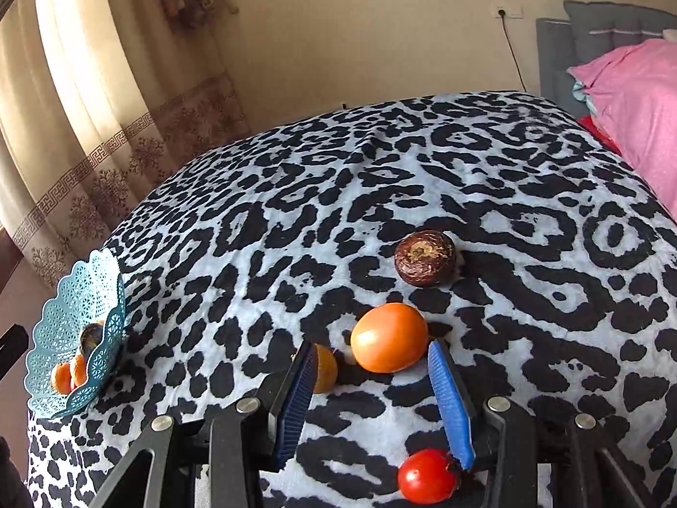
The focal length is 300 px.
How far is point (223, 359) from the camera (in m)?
0.19
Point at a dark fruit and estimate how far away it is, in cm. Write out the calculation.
Pixel: (425, 255)
Edges: (394, 263), (454, 253)
Size in the image = √((454 − 394)² + (263 − 253)²) = 61 px
Physical size ≈ 4.0 cm
Depth = focal length × physical size ÷ size in the image = 300 × 4.0 ÷ 61 = 19.7 cm
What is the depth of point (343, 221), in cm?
25.9
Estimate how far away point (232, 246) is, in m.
0.28
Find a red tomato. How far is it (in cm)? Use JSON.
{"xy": [428, 478], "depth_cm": 10.5}
